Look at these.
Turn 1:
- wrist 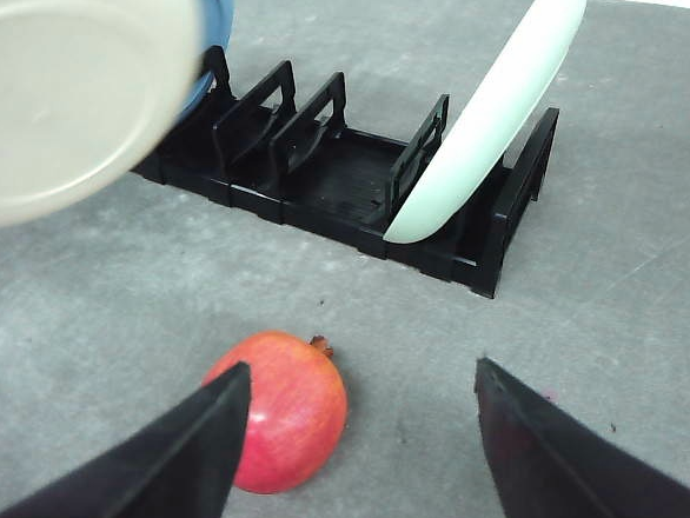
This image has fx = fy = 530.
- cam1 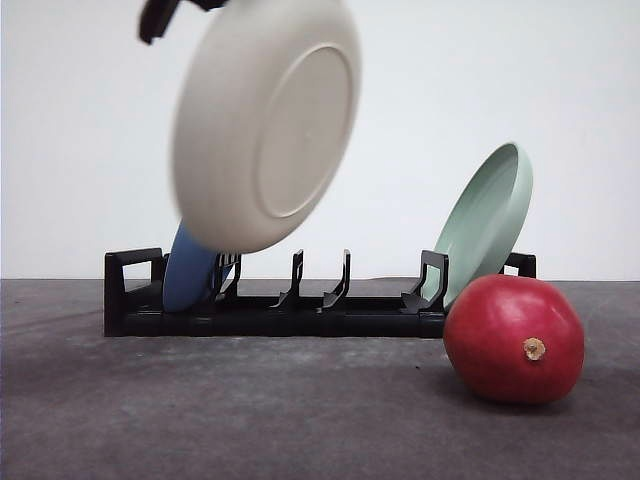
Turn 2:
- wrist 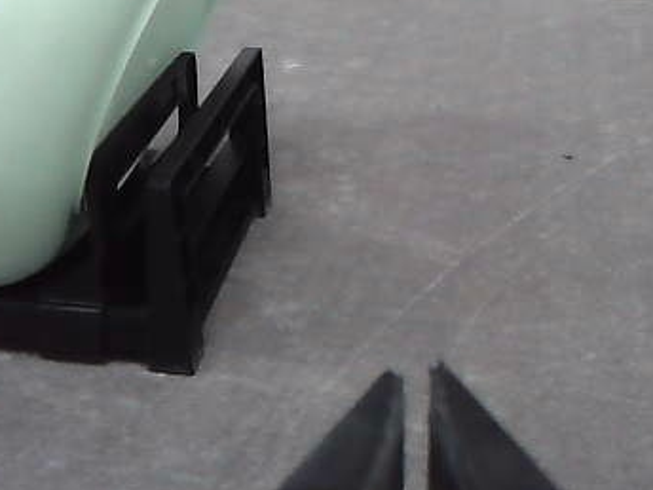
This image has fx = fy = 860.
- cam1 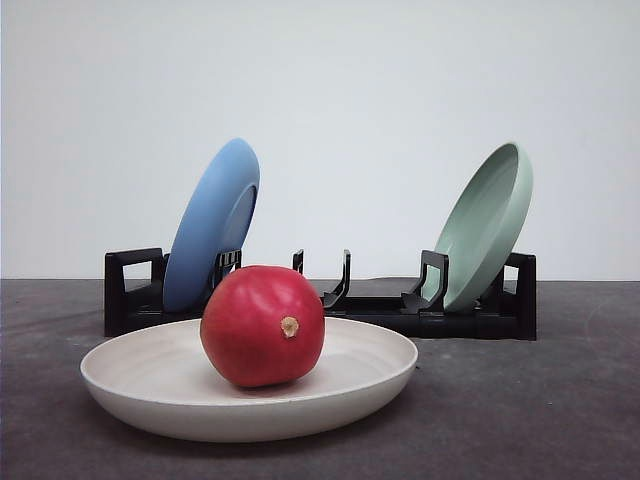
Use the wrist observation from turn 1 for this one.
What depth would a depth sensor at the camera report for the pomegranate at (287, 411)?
roughly 25.4 cm
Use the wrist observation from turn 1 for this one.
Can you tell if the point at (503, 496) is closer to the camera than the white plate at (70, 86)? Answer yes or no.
yes
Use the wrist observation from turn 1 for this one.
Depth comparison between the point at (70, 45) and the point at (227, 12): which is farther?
the point at (227, 12)
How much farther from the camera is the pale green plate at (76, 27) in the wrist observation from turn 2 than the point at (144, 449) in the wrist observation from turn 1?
14.2 cm
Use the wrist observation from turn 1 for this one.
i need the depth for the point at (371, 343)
roughly 34.8 cm
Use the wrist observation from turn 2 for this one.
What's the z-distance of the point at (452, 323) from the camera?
roughly 33.1 cm
